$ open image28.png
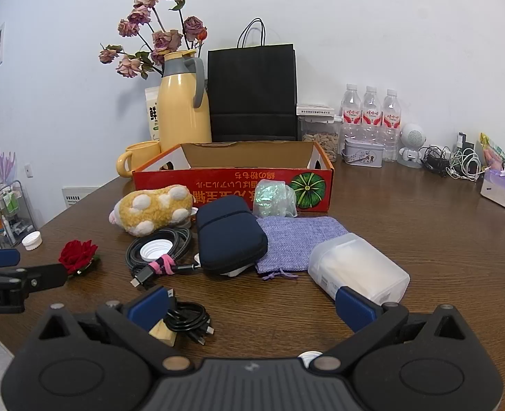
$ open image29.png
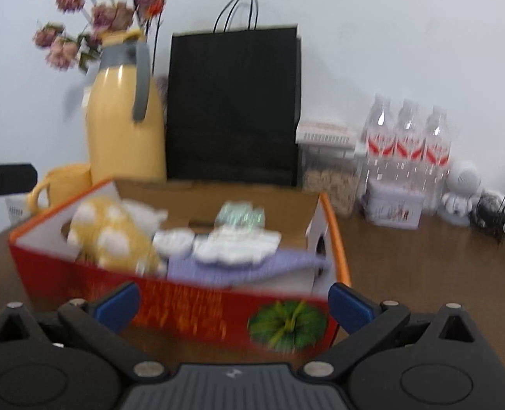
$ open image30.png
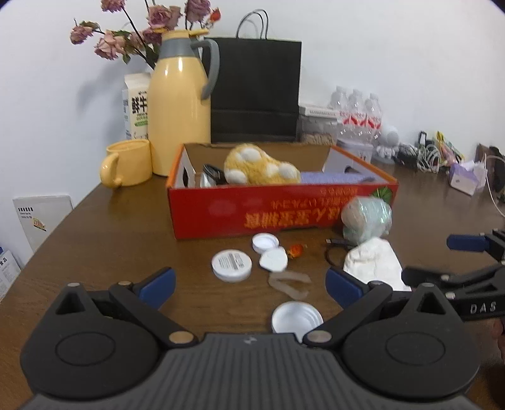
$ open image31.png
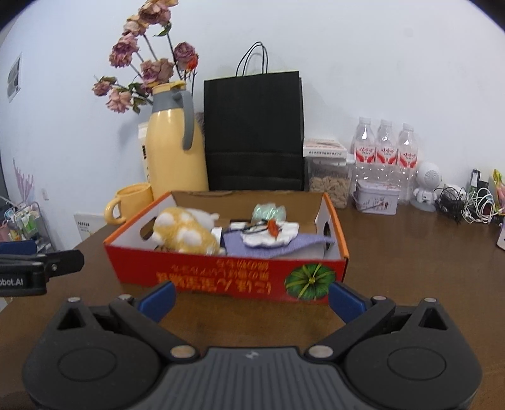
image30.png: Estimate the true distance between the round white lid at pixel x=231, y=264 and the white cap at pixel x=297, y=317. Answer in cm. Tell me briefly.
Best guess: 9.1 centimetres.

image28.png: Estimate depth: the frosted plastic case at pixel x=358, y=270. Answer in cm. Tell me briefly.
About 20.8 centimetres.

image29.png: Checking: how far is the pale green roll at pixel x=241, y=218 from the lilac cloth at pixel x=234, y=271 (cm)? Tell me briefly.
12.6 centimetres or so.

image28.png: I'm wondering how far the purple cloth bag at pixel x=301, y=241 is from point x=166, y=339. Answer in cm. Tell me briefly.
Just about 18.9 centimetres.

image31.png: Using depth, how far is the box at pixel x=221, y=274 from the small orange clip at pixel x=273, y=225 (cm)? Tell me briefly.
Looks like 9.4 centimetres.

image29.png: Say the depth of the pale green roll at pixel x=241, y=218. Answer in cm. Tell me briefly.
About 35.6 centimetres from the camera.

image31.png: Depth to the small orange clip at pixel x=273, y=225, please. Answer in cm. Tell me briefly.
Maybe 30.9 centimetres.

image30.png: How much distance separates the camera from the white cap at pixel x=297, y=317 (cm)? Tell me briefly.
Maybe 17.3 centimetres.

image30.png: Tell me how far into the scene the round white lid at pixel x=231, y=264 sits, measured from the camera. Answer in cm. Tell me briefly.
23.7 centimetres or so.

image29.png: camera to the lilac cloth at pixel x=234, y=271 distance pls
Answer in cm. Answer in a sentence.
I'd estimate 23.6 centimetres.

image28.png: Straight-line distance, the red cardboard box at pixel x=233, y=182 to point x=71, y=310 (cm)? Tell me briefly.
Somewhere around 28.7 centimetres.

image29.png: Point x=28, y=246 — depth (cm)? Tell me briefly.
Maybe 24.6 centimetres.

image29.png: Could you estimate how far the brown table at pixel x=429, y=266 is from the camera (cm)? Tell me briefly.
Roughly 34.8 centimetres.

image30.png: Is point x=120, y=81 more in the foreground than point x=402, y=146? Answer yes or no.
yes

